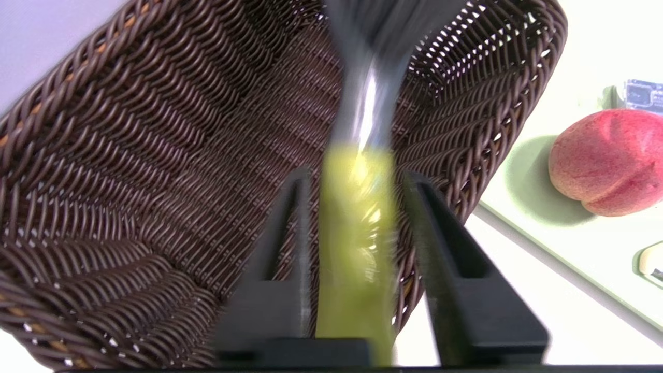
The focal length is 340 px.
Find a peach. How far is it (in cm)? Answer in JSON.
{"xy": [606, 153], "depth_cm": 21.2}
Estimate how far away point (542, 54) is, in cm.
18.3
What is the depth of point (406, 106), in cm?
27.1
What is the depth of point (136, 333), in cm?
16.8
